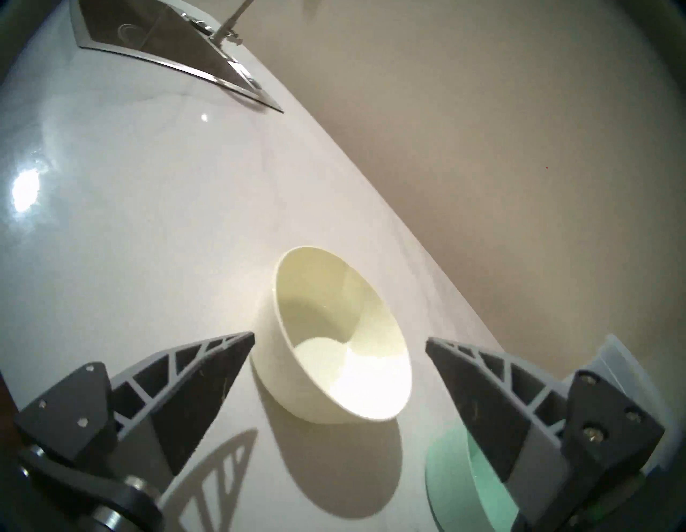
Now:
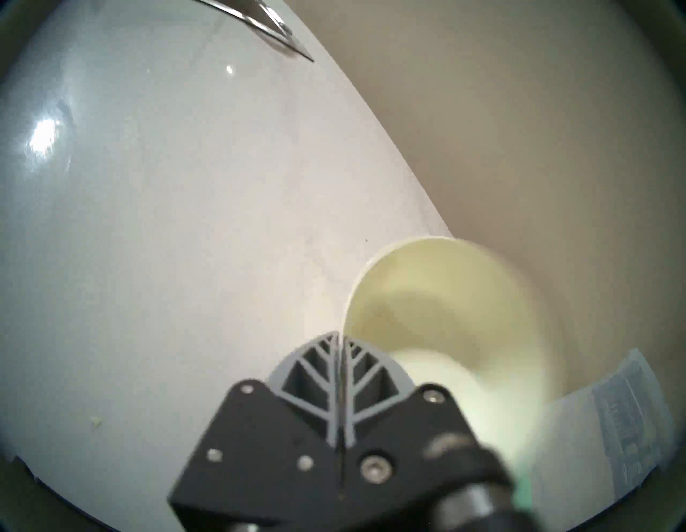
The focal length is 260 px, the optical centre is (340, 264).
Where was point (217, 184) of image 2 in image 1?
[214, 239]
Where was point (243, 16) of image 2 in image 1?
[216, 79]
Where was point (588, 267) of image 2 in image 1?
[565, 265]
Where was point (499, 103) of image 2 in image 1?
[458, 126]
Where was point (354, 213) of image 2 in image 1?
[331, 246]
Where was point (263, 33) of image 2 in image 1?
[235, 92]
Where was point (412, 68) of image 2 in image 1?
[375, 103]
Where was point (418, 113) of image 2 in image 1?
[384, 144]
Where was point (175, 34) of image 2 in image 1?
[161, 109]
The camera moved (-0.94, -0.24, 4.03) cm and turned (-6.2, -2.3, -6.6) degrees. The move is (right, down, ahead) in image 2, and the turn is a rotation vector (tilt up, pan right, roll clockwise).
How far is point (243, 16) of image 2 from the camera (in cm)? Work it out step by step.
Same point in image 1: (216, 79)
Lens distortion: too large to triangulate
Estimated depth ≈ 31.5 cm
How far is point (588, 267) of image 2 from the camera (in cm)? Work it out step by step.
Same point in image 1: (565, 265)
Lens distortion: too large to triangulate
Estimated depth ≈ 81.9 cm
